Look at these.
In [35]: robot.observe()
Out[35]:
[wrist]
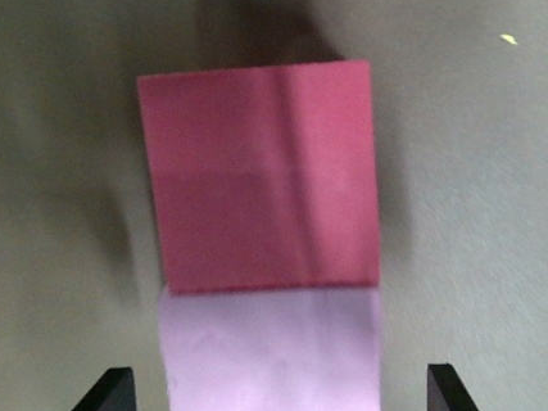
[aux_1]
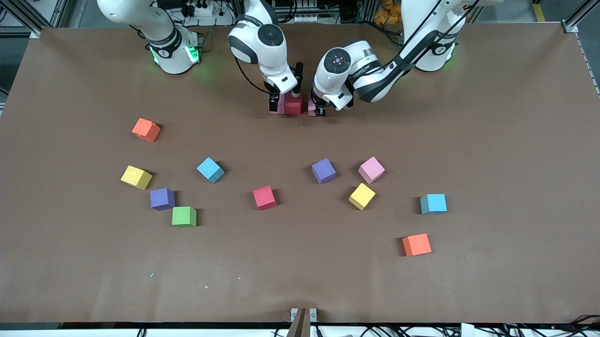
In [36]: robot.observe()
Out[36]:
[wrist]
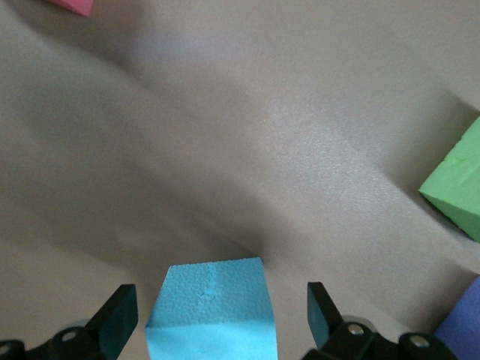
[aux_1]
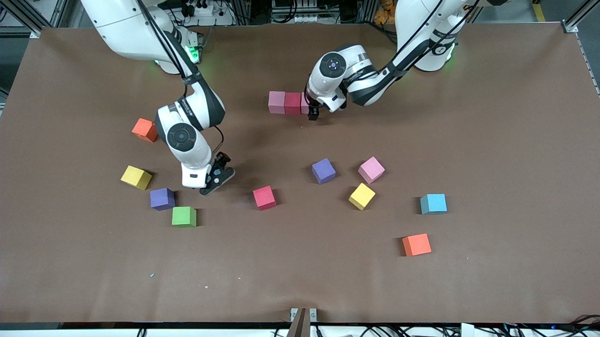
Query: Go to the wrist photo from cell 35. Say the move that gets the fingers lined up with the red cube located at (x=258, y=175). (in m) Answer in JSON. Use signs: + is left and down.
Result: {"left_m": 0.004, "down_m": -0.067}
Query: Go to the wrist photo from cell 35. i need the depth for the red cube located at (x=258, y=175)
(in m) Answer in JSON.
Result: {"answer_m": 0.129}
